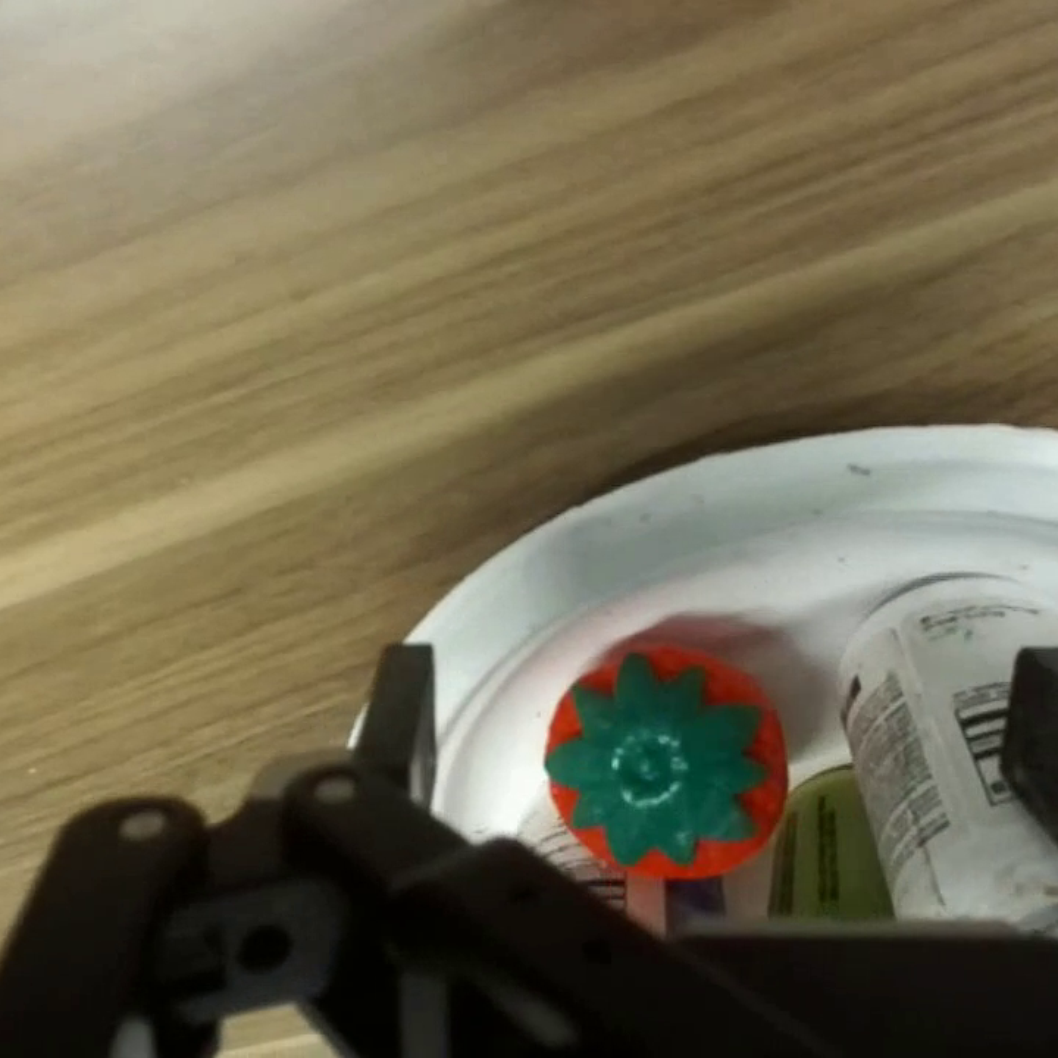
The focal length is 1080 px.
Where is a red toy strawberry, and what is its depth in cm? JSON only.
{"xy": [664, 754], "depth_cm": 20.3}
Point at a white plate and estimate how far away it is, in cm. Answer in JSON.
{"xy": [664, 541], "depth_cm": 18.3}
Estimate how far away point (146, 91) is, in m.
0.17
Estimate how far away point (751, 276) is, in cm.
18.2
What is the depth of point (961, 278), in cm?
17.9
